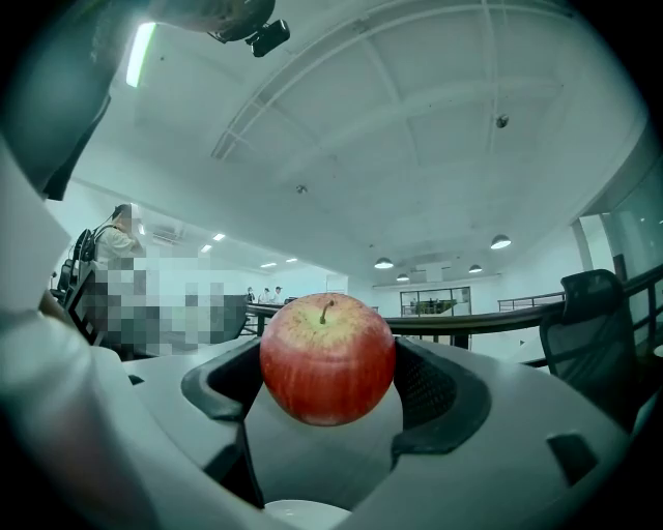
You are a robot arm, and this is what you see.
Can you tell how far pixel column 285, row 221 is from the camera?
Answer: ~3.45 m
What's the spatial distance between pixel column 444, row 144 and pixel column 337, row 244?
Answer: ~3.66 m
Please give distance of pixel column 295, row 254 from pixel column 371, row 169.
Answer: ~2.55 m
Ranking pixel column 444, row 144 and pixel column 295, row 254 by distance from the camera, which comes out farther?
Answer: pixel column 295, row 254
distance camera pixel column 398, row 194
Answer: ~3.35 m
How far from the camera would you say pixel column 371, row 169 is?
Answer: ~2.79 m
Compute the depth of pixel column 337, row 244 in camera coordinates.
Answer: ~4.77 m
Estimate the camera's range to pixel column 315, row 242.
Answer: ~4.17 m
